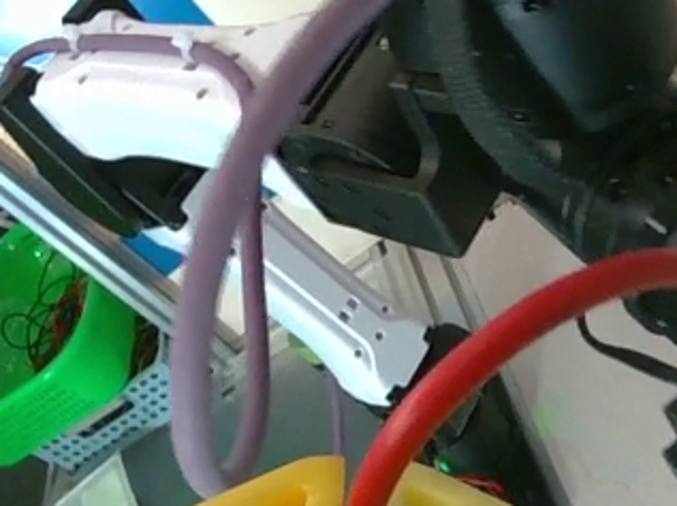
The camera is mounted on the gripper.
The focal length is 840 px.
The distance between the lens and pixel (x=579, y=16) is 18.1 cm.
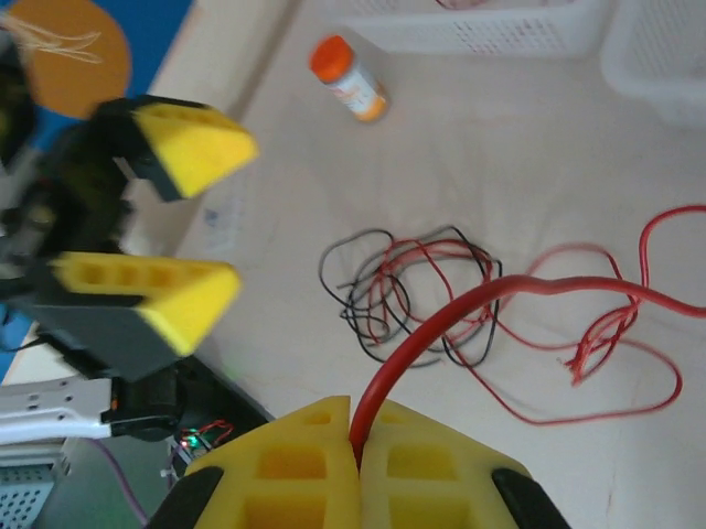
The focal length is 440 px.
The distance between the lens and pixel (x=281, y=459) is 7.2 cm.
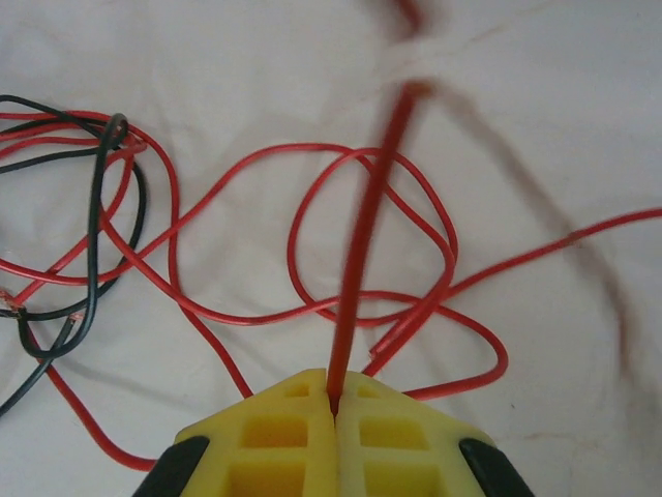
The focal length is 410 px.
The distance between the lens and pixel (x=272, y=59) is 21.0 cm.
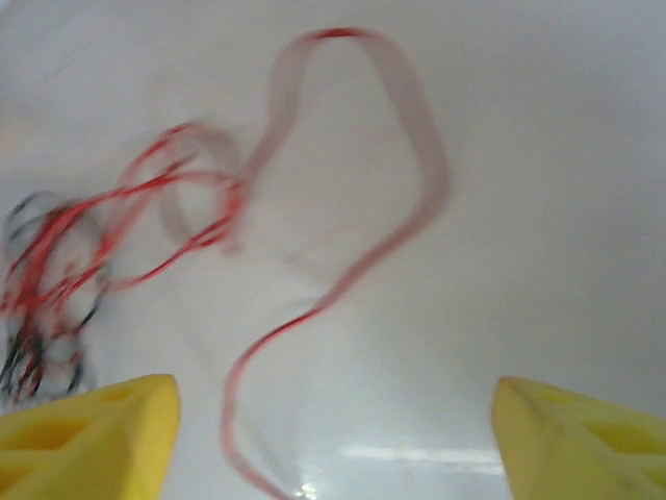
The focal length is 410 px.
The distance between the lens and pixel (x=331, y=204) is 19.7 cm.
